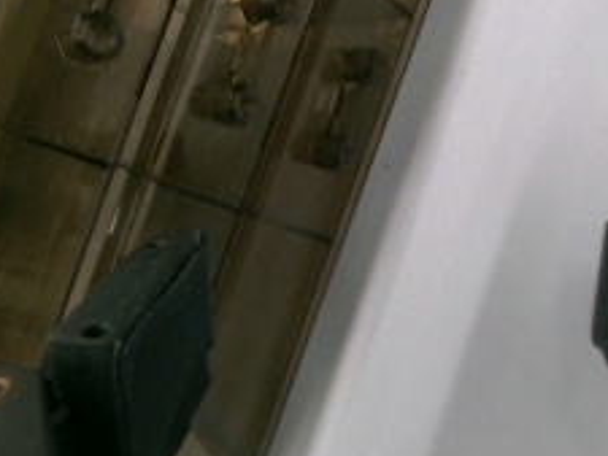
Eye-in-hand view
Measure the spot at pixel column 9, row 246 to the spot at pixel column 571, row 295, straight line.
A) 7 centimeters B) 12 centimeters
B
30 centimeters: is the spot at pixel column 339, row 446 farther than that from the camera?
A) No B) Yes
A
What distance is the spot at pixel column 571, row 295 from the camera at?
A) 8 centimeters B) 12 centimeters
B
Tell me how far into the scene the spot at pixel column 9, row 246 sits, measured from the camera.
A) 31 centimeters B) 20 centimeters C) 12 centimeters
C
